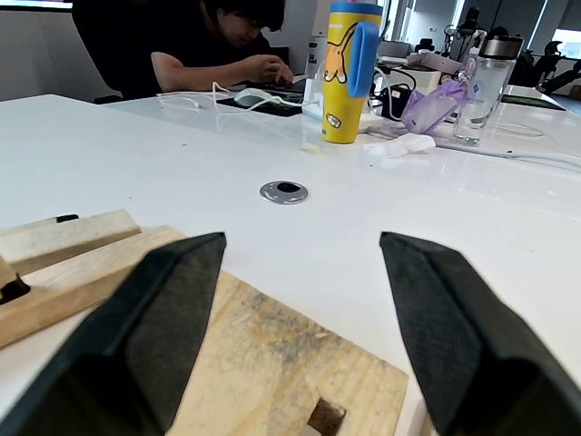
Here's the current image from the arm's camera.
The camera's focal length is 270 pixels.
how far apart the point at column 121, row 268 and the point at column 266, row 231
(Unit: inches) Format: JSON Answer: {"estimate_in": 4.8}
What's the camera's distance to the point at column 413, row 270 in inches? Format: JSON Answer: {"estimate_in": 3.0}
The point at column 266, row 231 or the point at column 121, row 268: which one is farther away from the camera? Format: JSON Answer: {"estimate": "point at column 266, row 231"}
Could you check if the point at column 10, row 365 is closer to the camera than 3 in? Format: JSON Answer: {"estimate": false}
